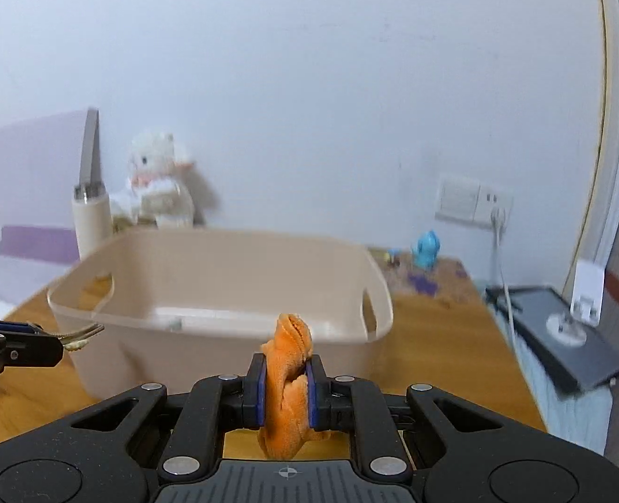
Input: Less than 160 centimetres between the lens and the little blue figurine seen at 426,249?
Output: yep
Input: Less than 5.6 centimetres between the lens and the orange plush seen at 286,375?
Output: nope
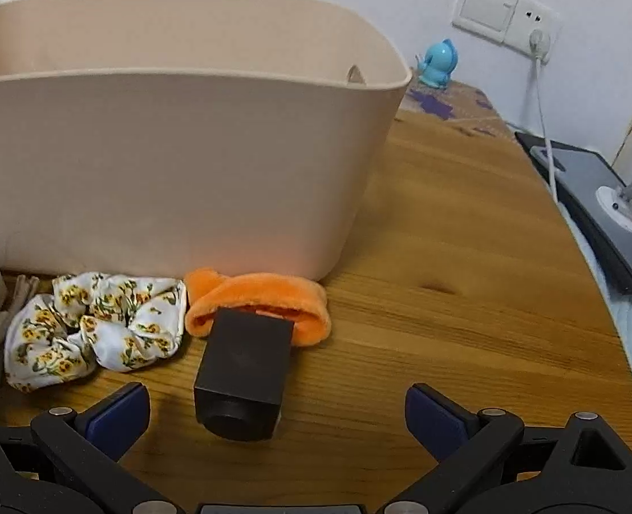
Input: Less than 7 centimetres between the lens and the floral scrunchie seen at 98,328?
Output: nope
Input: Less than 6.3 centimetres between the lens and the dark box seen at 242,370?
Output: nope
